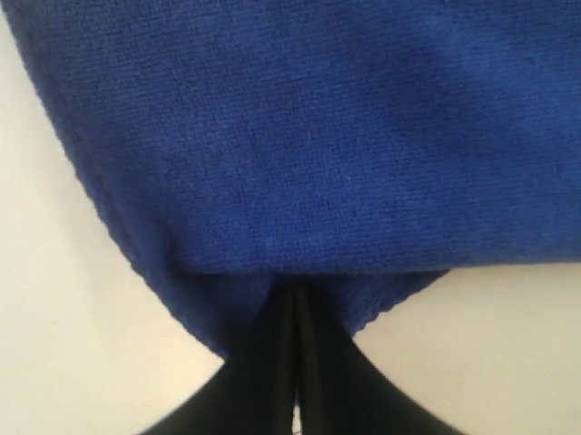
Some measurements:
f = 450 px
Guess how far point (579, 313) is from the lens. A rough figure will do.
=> 0.13 m
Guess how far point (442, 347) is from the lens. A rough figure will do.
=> 0.13 m
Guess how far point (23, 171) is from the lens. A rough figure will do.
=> 0.12 m
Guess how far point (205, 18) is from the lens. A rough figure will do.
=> 0.10 m
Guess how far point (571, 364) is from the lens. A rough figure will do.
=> 0.13 m
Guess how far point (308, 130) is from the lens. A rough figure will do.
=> 0.11 m
